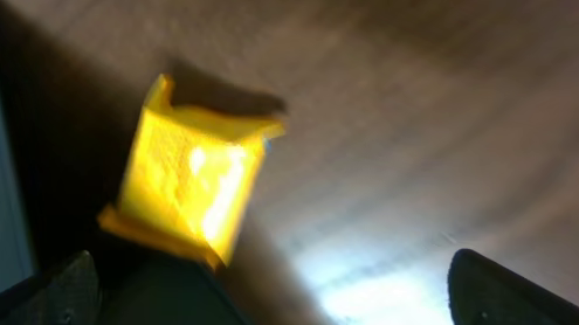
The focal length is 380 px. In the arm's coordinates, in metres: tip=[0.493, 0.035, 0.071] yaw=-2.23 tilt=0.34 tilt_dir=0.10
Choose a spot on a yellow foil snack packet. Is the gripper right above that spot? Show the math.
Yellow foil snack packet: at (199, 147)
Where the gripper would land: (310, 187)
Gap right in the image: about -0.040 m
Gap up in the image: about 0.021 m
Image right, in the arm's axes = (cos(yaw), sin(yaw)) = (cos(-2.23), sin(-2.23)) = (-0.612, -0.790)
Image up, in the arm's axes = (-sin(yaw), cos(yaw)) = (0.790, -0.612)
Move = gap right * image right + gap up * image up = -0.040 * (-0.612, -0.790) + 0.021 * (0.790, -0.612) = (0.041, 0.019) m
Target = tip + move = (0.493, 0.035) + (0.041, 0.019) = (0.534, 0.054) m
Distance to move = sqrt(0.041^2 + 0.019^2) = 0.045 m
Lined up (within 0.02 m)? 0.045 >= 0.02, so no
